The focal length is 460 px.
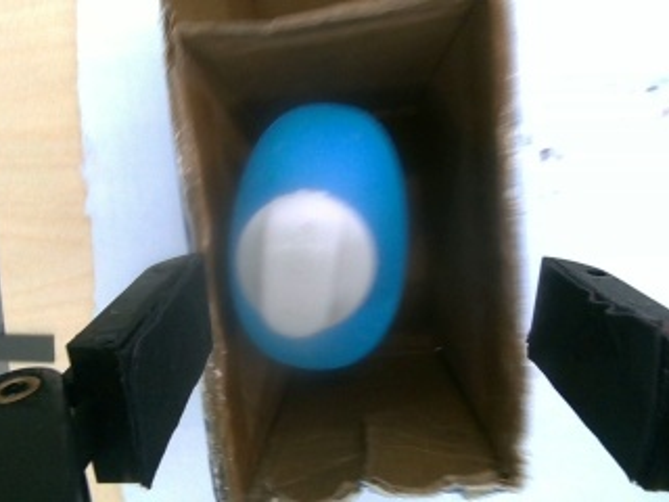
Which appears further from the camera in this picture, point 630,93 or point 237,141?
point 630,93

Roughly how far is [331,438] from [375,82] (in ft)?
0.50

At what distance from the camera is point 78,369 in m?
0.07

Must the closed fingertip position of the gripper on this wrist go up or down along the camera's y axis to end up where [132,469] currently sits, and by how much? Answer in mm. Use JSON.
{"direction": "down", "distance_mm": 26}

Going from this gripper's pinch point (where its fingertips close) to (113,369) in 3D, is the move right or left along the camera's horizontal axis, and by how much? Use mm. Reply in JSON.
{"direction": "left", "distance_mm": 39}

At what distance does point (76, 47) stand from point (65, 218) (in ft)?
0.40

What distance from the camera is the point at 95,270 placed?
0.32m

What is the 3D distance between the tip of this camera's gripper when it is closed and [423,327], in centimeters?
17.6

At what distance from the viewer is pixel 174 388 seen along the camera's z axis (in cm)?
8.1

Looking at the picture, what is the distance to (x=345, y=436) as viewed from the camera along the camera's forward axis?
17.0 centimetres

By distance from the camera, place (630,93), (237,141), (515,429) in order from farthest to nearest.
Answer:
(630,93)
(237,141)
(515,429)

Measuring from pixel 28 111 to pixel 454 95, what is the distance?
30.5 cm

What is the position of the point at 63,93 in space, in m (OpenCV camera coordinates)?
(-0.193, -0.113, 0.317)

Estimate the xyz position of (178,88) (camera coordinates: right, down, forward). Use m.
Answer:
(-0.046, -0.048, 0.133)

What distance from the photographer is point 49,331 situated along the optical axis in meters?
0.33

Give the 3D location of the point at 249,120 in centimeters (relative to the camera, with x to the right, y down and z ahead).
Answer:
(-3.9, -6.1, 21.1)

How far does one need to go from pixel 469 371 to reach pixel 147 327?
0.14 metres

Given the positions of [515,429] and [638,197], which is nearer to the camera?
[515,429]

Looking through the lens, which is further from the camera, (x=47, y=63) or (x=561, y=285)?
(x=47, y=63)

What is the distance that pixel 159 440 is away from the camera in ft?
0.24

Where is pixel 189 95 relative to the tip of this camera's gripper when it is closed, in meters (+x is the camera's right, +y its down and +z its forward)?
(-0.051, -0.055, 0.023)

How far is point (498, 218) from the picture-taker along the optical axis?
0.454ft

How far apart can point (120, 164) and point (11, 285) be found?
129 millimetres

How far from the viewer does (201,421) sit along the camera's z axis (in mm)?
314

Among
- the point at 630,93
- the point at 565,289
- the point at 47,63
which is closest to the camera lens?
the point at 565,289

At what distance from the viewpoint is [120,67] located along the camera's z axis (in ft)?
1.00

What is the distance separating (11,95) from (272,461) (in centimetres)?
32.6
